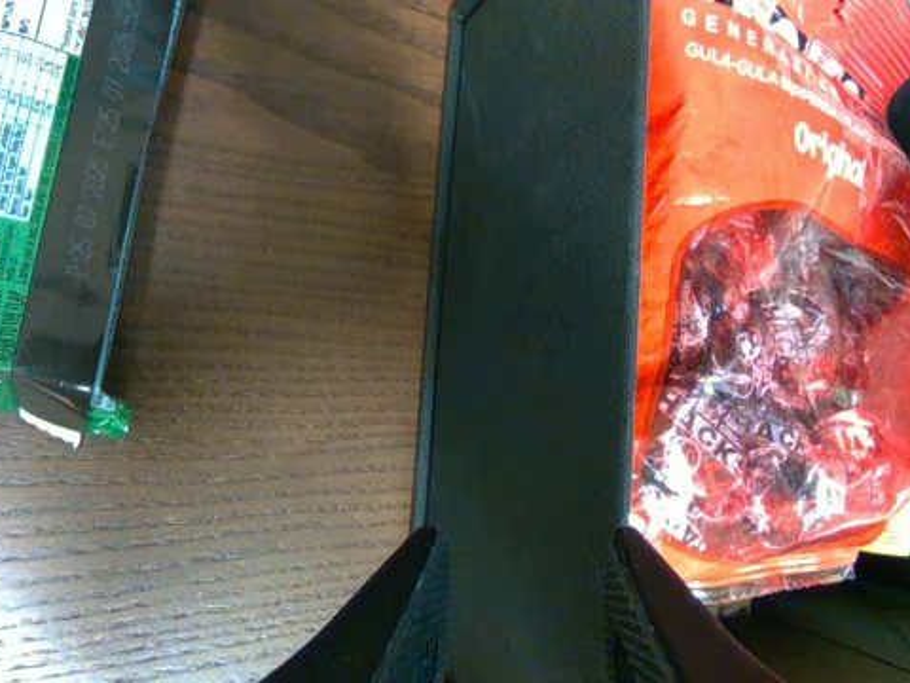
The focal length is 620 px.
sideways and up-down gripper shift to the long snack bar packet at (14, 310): Left 91 millimeters / up 29 millimeters
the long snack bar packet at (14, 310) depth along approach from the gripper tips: 30 millimeters
